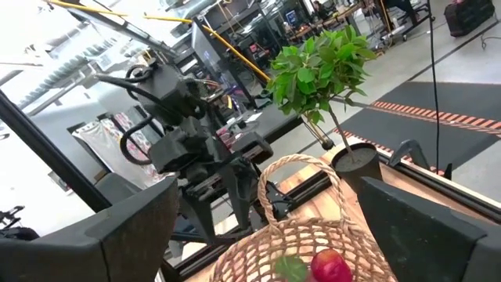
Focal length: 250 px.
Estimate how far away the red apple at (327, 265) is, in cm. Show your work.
Physical size ≈ 5.7 cm
Opposite edges: (311, 265), (347, 265)
Size in pixels = 347 - 311 = 36 px
Distance from the camera = focal length × physical size / size in pixels = 250 × 5.7 / 36 = 39.6 cm
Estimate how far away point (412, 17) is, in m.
4.44
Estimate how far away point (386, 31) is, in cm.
456.6
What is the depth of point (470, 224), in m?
0.06
